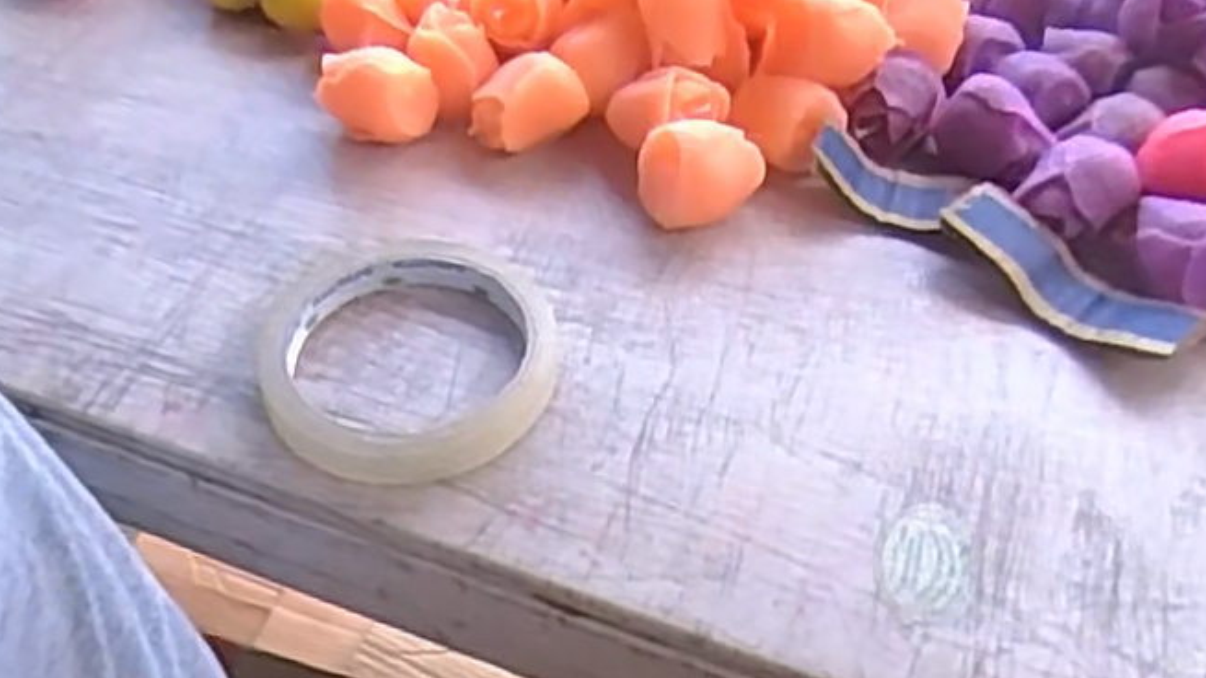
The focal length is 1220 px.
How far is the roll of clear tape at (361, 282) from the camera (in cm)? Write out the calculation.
Endpoints: (255, 365), (558, 365)
True span ≈ 9.7 cm
Span in the image = 558 − 255 = 303 px
Distance = focal length × true span / span in the image = 1220 × 9.7 / 303 = 39.1 cm
